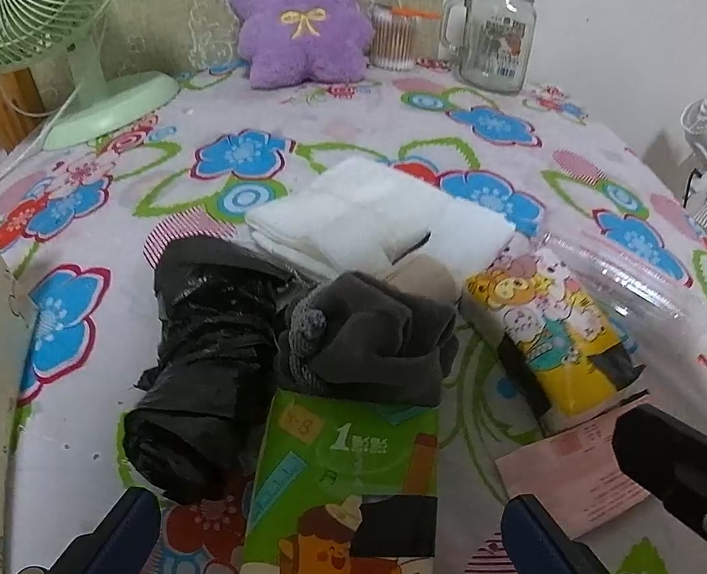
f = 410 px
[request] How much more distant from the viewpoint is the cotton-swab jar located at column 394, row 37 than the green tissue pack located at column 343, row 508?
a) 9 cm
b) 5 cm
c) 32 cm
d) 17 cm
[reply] c
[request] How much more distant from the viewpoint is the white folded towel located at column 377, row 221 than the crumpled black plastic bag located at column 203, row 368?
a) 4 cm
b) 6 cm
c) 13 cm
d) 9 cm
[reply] b
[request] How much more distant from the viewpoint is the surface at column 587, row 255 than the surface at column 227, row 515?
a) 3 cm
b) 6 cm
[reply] b
